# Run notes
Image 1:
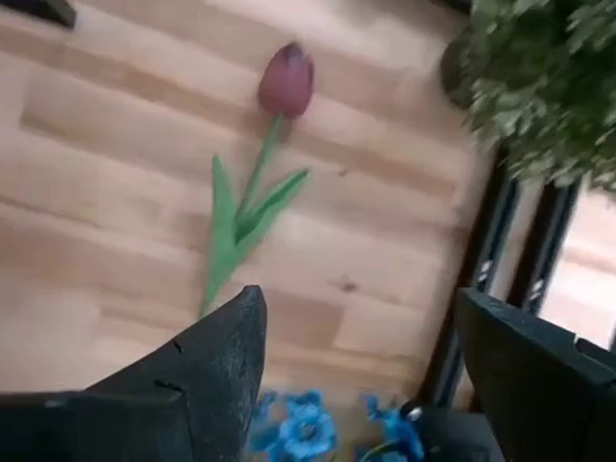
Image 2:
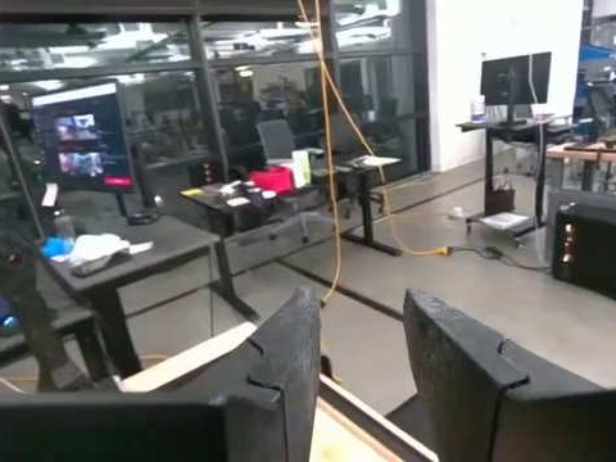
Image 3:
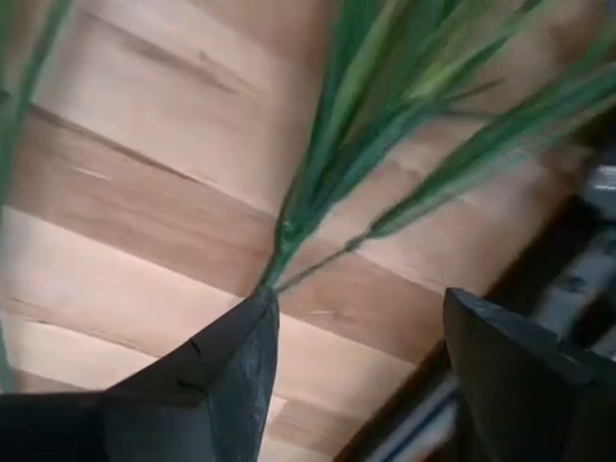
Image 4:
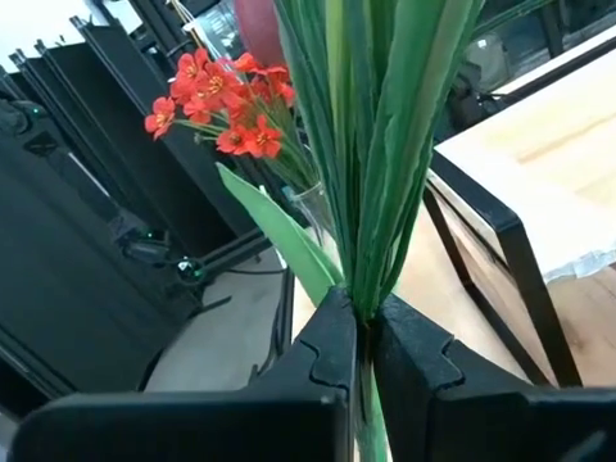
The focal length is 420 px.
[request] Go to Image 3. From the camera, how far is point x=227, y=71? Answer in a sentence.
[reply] From the lens, point x=227, y=71 is about 5.6 inches away.
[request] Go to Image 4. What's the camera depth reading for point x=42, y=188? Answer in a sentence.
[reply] From where the picture was taken, point x=42, y=188 is about 84.1 inches away.
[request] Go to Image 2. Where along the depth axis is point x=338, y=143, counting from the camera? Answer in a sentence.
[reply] From the lens, point x=338, y=143 is about 143.7 inches away.
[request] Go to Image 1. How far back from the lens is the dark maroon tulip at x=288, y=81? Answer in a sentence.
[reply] From the lens, the dark maroon tulip at x=288, y=81 is about 10.7 inches away.
